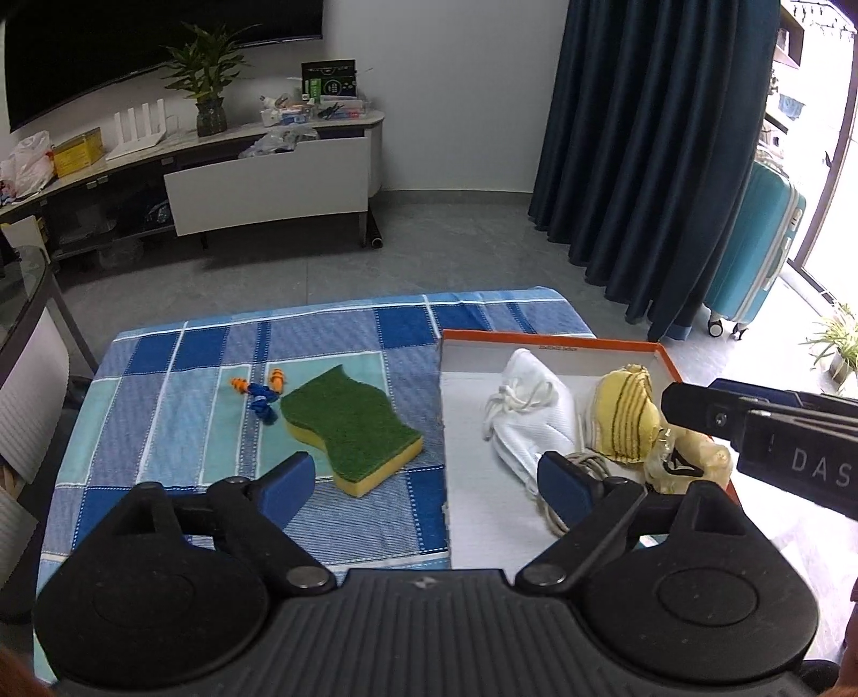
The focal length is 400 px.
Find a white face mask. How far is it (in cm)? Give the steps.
Position in the image: (529, 413)
Edges: (494, 456), (564, 384)
Size in pixels = sqrt((564 - 494)^2 + (456 - 384)^2) = 100 px
Physical size: about 8.1 cm
Distance from the camera = focal length * physical size / size in pixels = 400 * 8.1 / 100 = 32.4 cm
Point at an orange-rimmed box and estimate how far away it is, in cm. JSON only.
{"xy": [553, 342], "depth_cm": 36.3}
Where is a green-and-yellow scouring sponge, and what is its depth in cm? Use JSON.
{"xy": [352, 427], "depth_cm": 29.6}
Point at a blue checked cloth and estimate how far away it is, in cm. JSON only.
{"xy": [177, 386], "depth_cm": 34.7}
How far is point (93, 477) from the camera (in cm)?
25.7
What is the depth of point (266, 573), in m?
0.061
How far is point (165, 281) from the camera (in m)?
1.165
